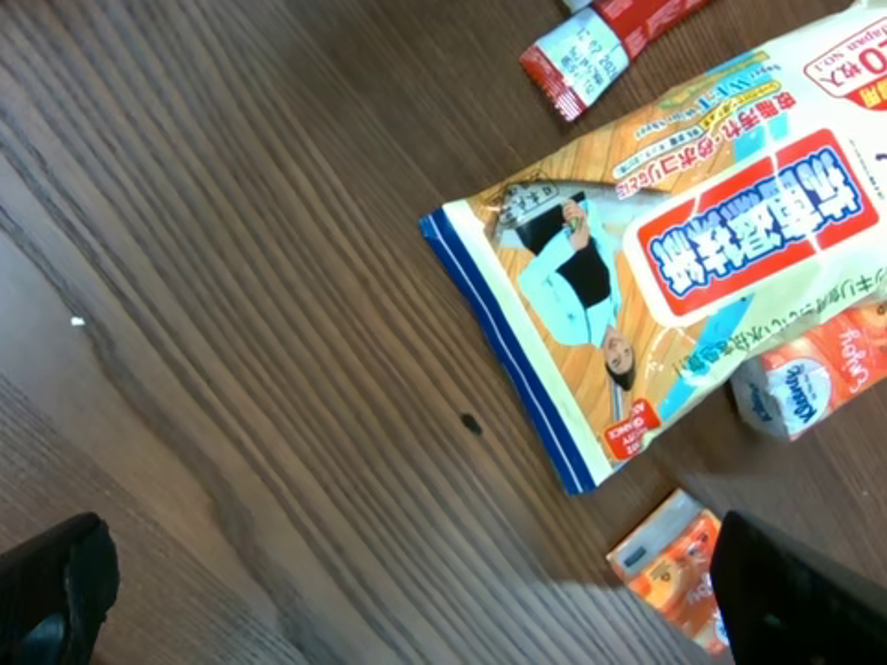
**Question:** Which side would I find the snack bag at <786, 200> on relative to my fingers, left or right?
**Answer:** right

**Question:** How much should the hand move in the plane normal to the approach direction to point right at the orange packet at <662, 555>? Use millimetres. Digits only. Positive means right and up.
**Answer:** 117, -145

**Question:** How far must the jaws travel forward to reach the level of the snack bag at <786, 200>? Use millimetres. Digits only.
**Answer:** 161

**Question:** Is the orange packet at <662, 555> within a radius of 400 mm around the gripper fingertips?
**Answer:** yes

